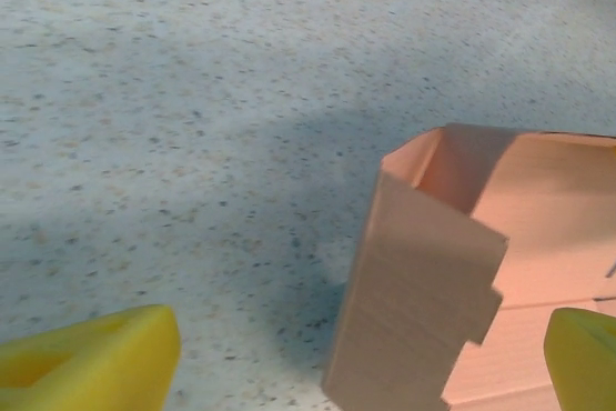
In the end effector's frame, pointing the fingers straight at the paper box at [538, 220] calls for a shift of 8.2cm right and 3.9cm down.
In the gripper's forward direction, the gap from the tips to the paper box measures 10.2cm.
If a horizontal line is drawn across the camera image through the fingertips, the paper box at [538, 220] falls above it.
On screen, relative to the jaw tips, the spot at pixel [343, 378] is lower.
